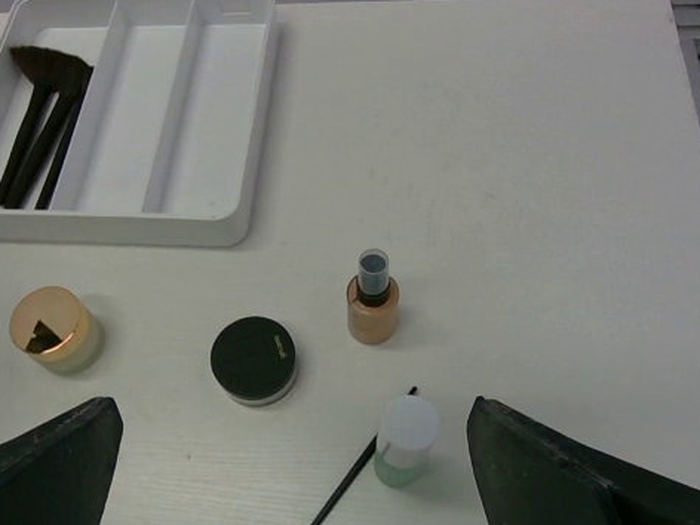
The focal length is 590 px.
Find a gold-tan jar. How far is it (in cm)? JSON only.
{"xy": [55, 328], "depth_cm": 42.8}
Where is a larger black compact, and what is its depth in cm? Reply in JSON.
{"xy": [251, 361], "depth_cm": 42.2}
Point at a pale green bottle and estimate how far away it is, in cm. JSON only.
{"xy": [404, 441], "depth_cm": 29.7}
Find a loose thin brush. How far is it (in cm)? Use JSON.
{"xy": [340, 490], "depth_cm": 40.1}
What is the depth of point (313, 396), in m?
0.43
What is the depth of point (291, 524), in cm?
39.7
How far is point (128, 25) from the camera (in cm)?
60.5
